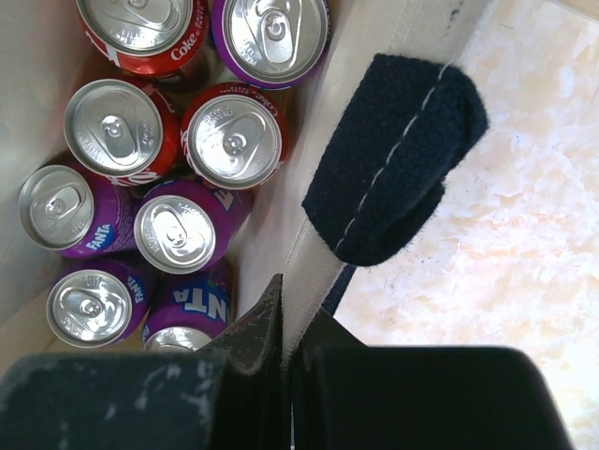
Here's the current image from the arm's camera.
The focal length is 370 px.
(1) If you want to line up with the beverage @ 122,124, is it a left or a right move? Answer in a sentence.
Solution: To center on the beverage @ 122,124, the arm must translate left.
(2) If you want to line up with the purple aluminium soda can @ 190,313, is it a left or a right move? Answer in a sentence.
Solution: To center on the purple aluminium soda can @ 190,313, the arm must translate left.
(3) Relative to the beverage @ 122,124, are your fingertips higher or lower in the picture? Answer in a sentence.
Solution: The fingertips are lower in the picture.
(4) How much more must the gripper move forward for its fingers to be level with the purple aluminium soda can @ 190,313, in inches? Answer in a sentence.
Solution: To be level with the purple aluminium soda can @ 190,313, the gripper must still advance 1.7 inches.
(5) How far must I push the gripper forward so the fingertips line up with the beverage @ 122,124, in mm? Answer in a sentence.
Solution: The along-axis distance from the fingertips to the beverage @ 122,124 works out to 98 millimeters.
